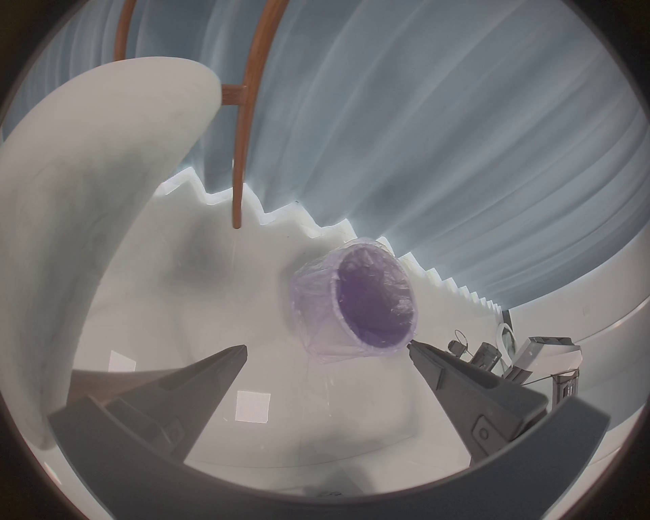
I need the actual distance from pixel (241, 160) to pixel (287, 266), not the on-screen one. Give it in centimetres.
35.3cm
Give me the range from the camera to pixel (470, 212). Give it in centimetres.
48.9cm
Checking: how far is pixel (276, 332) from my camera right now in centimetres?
47.6cm
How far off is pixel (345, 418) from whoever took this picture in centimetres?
42.4cm
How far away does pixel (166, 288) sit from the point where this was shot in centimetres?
39.5cm
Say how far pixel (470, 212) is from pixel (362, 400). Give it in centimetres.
73.1cm
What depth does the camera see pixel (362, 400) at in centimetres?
47.0cm
